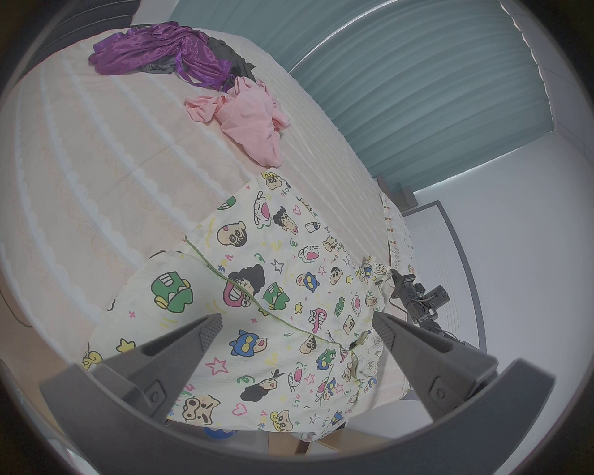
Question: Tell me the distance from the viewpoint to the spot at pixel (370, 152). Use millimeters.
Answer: ~1352 millimeters

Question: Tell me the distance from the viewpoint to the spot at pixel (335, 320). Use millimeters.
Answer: ~326 millimeters

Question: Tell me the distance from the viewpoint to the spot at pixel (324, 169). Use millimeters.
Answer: ~546 millimeters

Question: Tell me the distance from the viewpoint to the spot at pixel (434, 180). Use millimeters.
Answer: ~1322 millimeters

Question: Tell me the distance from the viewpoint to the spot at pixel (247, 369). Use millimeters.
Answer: ~169 millimeters

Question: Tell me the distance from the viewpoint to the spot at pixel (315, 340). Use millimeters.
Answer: ~268 millimeters

